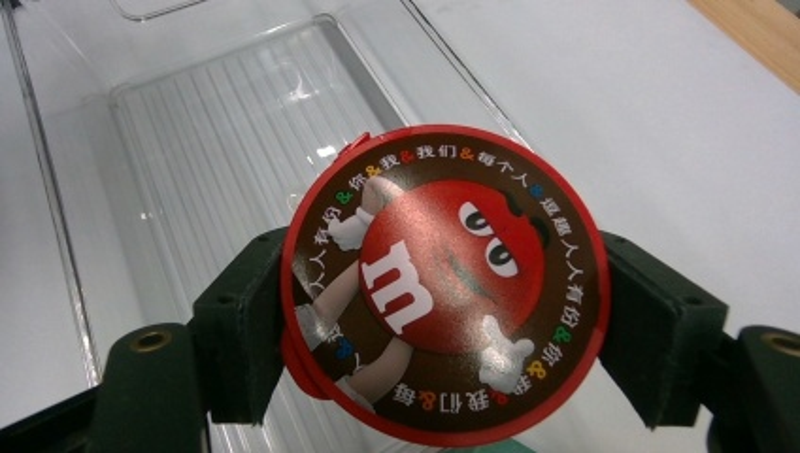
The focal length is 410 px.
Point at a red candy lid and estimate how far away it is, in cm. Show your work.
Position in the image: (444, 284)
Endpoints: (282, 285), (606, 285)
Apparent size = 606 - 282 = 324 px
Physical size ≈ 5.9 cm
Distance = focal length × physical size / apparent size = 410 × 5.9 / 324 = 7.5 cm
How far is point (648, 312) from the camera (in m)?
0.069
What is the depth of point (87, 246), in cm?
20.9
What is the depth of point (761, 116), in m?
0.254
